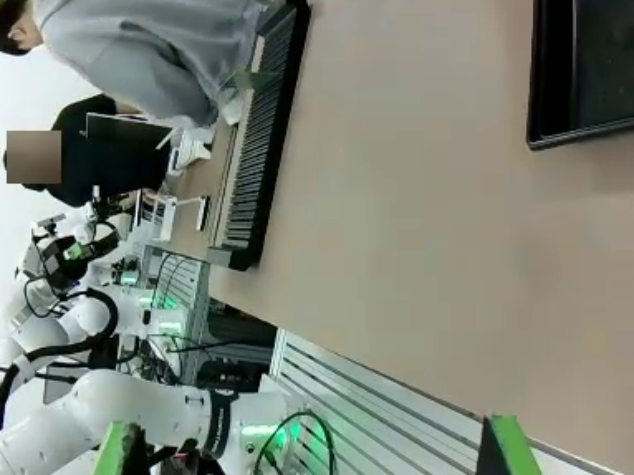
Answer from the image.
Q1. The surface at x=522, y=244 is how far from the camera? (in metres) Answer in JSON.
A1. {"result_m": 0.402}

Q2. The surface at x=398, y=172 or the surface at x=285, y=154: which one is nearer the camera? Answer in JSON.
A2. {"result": "surface at x=398, y=172"}

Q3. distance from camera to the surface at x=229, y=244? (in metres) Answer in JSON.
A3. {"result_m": 1.021}

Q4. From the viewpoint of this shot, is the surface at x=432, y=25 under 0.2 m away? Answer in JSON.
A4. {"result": false}

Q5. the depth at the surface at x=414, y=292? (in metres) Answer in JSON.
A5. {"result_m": 0.518}

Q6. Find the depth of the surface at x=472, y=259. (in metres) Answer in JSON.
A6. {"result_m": 0.452}

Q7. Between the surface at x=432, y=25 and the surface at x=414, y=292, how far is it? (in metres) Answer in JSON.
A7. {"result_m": 0.273}

